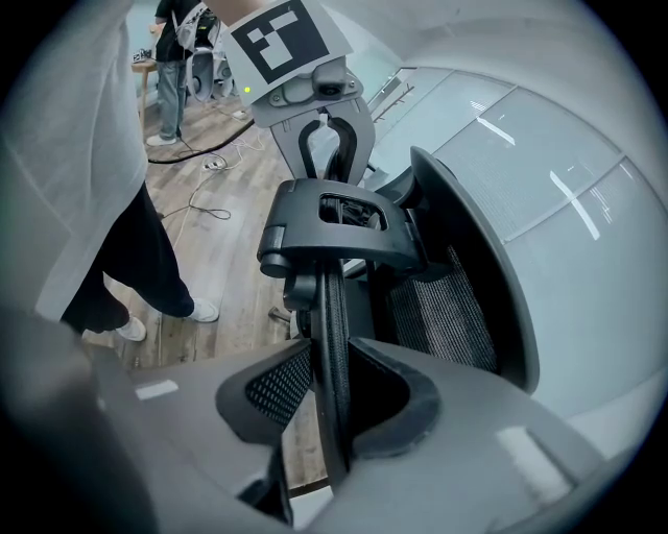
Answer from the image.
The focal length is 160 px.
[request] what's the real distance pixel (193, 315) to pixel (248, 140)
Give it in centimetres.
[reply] The distance is about 209.1cm.
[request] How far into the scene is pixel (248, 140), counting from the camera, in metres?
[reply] 1.556m or so.
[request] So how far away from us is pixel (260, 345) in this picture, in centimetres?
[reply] That's 88.8cm.
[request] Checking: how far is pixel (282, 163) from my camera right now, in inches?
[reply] Roughly 68.2in.
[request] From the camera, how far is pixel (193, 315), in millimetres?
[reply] It's about 705mm away.
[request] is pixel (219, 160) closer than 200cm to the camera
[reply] Yes.
